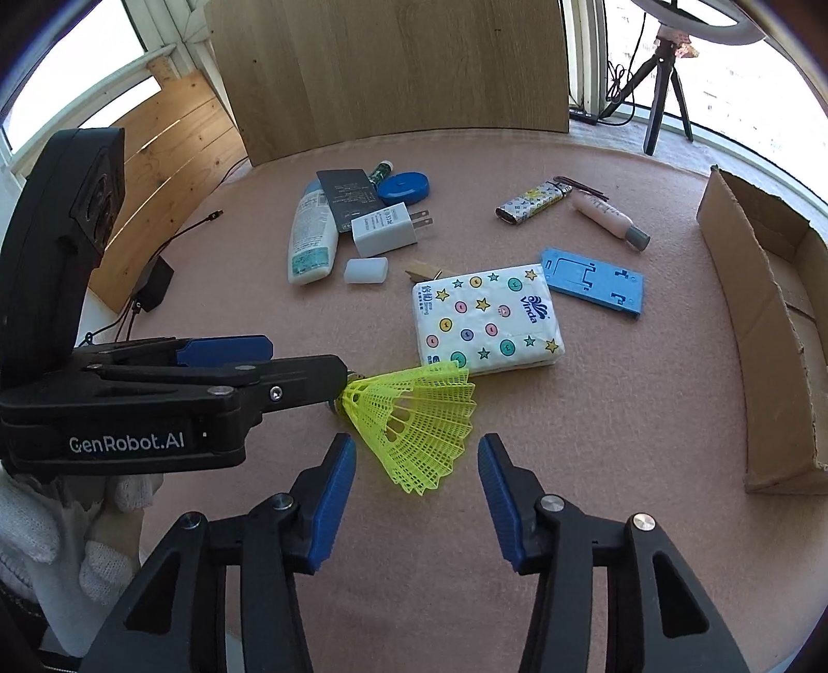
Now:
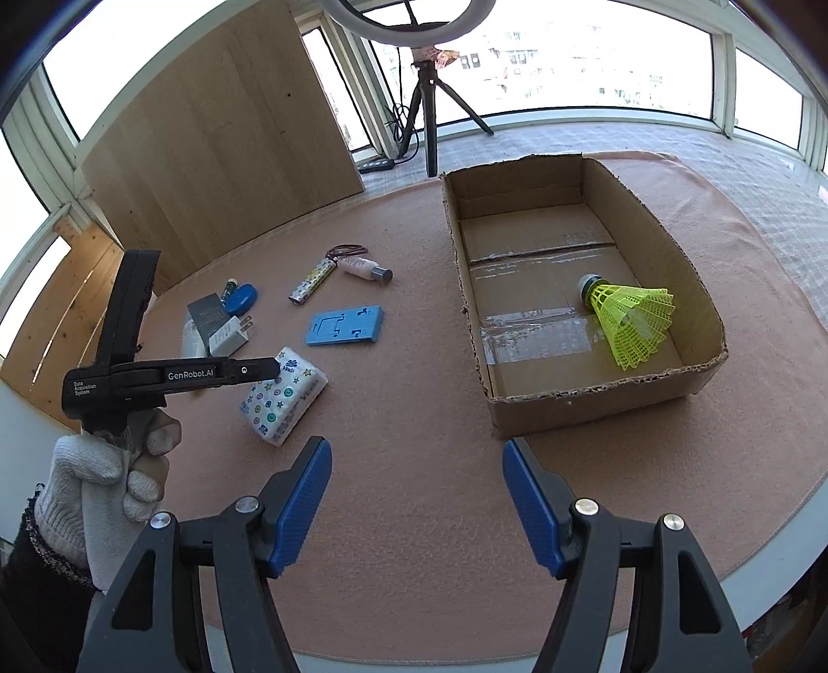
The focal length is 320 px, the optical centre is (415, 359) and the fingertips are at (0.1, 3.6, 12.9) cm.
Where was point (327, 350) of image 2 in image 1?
[569, 302]
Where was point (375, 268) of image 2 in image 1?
[633, 227]
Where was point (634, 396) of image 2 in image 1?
out of view
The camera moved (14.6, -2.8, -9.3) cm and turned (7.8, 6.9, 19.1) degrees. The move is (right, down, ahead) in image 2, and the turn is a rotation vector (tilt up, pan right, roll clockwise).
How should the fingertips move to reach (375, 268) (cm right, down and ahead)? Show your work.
Same point in image 1: (633, 227)
Lens distortion: too large to triangulate
Depth ≈ 31.3 cm
Right of the camera ≈ -4.1 cm
Down from the camera ≈ -9.2 cm
From the fingertips = (right, down, depth) - fingertips = (-4.1, -9.2, 31.3) - (0.1, 3.6, 12.9) = (-4.2, -12.8, 18.4) cm
Between the fingers? no
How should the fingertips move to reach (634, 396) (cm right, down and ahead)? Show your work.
Same point in image 1: out of view, so can't triangulate
Depth ≈ 14.7 cm
Right of the camera ≈ 12.1 cm
Down from the camera ≈ 2.0 cm
From the fingertips = (right, down, depth) - fingertips = (12.1, 2.0, 14.7) - (0.1, 3.6, 12.9) = (12.0, -1.6, 1.8) cm
Between the fingers? no
